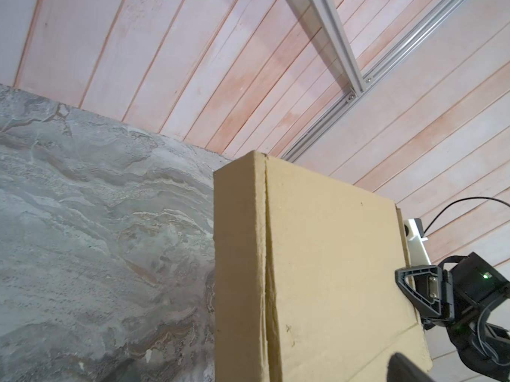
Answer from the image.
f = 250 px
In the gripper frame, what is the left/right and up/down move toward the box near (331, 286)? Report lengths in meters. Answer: Right: 0.058m; down: 0.045m.
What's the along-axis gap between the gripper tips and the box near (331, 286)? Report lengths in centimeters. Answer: 10.0cm.
